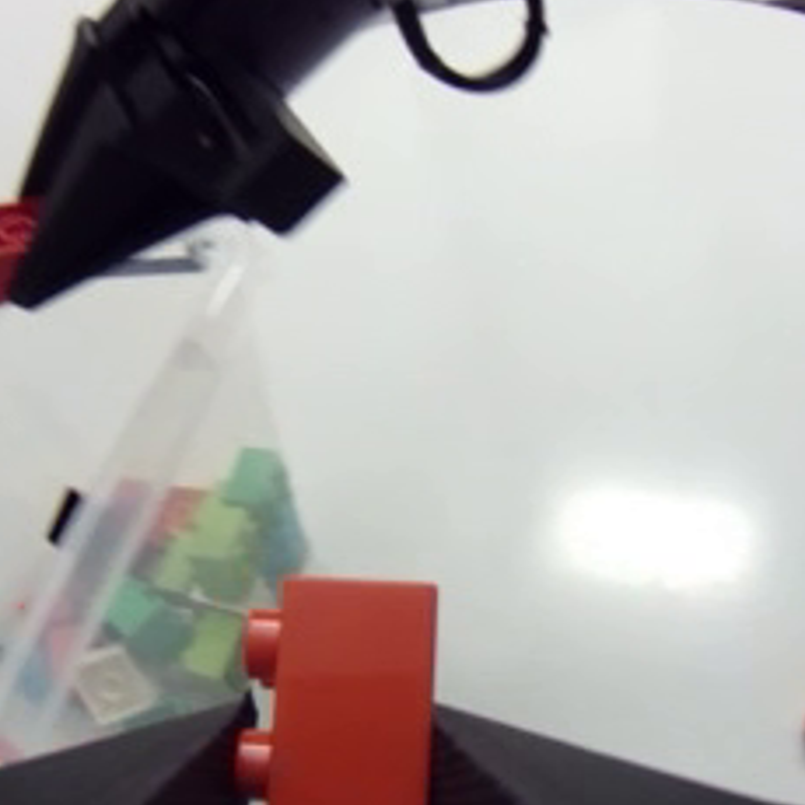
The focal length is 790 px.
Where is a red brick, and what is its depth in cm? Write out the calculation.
Location: (351, 705)
Endpoints: (271, 703), (431, 713)
Apparent span = √((431 - 271)² + (713 - 703)²) = 160 px
True span ≈ 2.1 cm
Distance from the camera = focal length × true span / apparent span = 790 × 2.1 / 160 = 10.4 cm
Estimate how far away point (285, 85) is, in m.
0.202
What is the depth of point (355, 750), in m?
0.099
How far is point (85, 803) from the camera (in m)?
0.064
